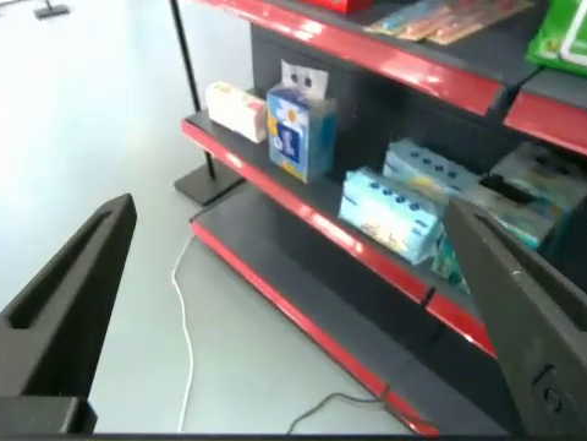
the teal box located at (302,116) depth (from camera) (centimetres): 92.6
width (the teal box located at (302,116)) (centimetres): 17.4
